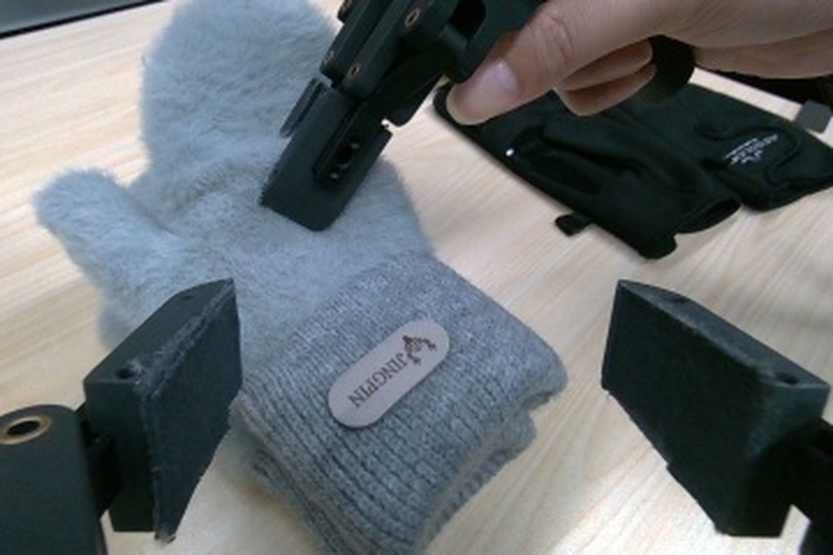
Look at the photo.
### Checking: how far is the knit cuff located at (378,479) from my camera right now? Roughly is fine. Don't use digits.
Twelve centimetres.

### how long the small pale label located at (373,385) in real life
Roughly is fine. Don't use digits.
Four centimetres.

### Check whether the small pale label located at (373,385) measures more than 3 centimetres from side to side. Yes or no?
No.

